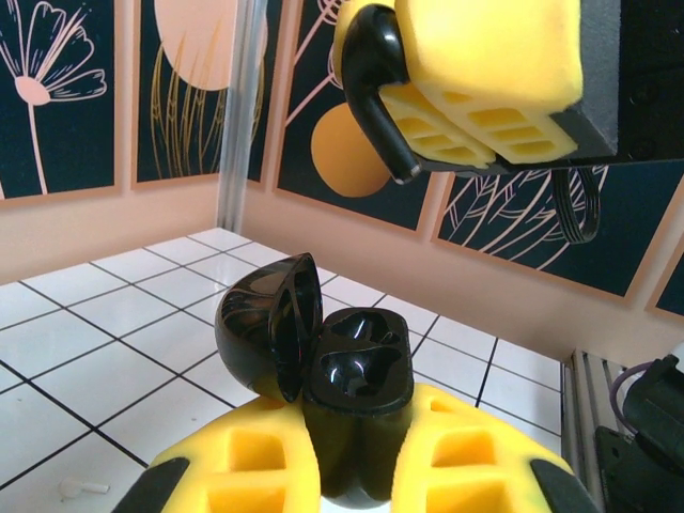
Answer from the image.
- Estimate depth: the black earbud at x=369, y=86. Use meters. Return JSON.
- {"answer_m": 0.079}
- Is point x=496, y=252 nearer the camera than point x=254, y=110, or is it the reverse? Return JSON.
- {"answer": "point x=496, y=252"}
- Would point x=42, y=112 be farther from the viewpoint than point x=648, y=257? Return JSON.
- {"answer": false}
- The black earbud at x=369, y=86 from point x=648, y=257, distance? Use meters. Return JSON.
- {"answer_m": 0.720}
- Give the 3D distance separating point x=254, y=110 and point x=42, y=112. Use meters. Return JSON.
- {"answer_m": 0.397}
